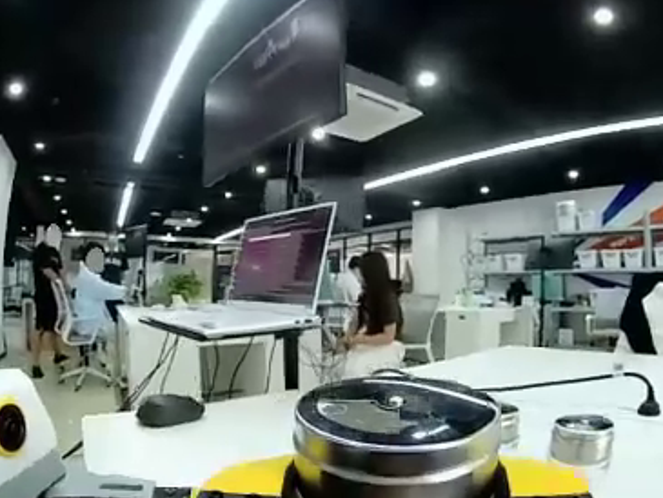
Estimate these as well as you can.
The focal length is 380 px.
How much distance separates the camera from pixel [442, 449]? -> About 7 cm.
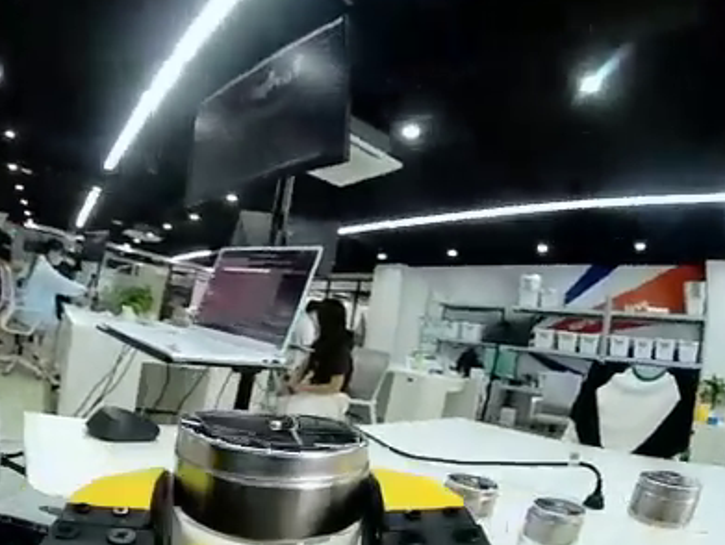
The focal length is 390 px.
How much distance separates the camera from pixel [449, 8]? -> About 204 cm.
